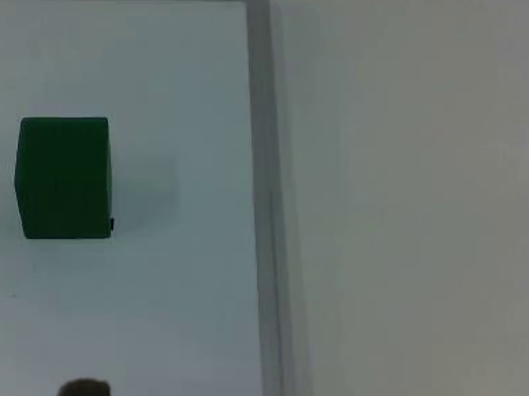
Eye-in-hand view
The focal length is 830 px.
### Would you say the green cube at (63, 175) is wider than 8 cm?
No

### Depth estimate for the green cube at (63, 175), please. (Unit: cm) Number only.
43.0

